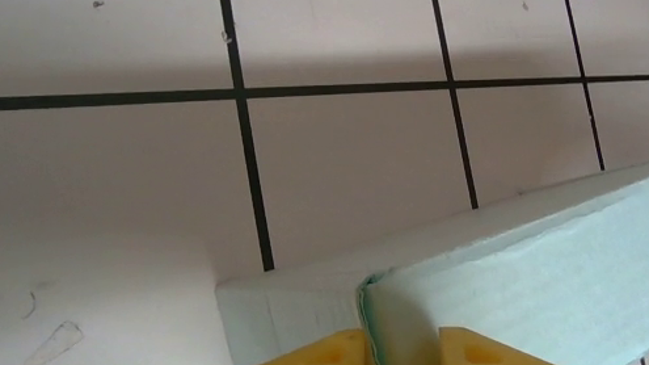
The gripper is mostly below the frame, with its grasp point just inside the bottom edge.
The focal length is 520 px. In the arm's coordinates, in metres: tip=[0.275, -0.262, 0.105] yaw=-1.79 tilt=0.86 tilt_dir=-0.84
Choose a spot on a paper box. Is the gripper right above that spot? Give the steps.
Paper box: pixel (580, 284)
Going straight down, the gripper lands at: (401, 356)
Gap right in the picture ≈ 0.043 m
Gap up in the picture ≈ 0.013 m
Picture right, in the arm's axes = (cos(yaw), sin(yaw)) = (cos(-1.79), sin(-1.79)) = (-0.217, -0.976)
Picture up, in the arm's axes = (-sin(yaw), cos(yaw)) = (0.976, -0.217)
Move = gap right × picture right + gap up × picture up = 0.043 × (-0.217, -0.976) + 0.013 × (0.976, -0.217) = (0.003, -0.045) m
New position = tip + move = (0.275, -0.262) + (0.003, -0.045) = (0.278, -0.307) m
Distance to move = √(0.003² + (-0.045)²) = 0.045 m
Lined up (within 0.02 m)? 0.045 ≥ 0.02, so no
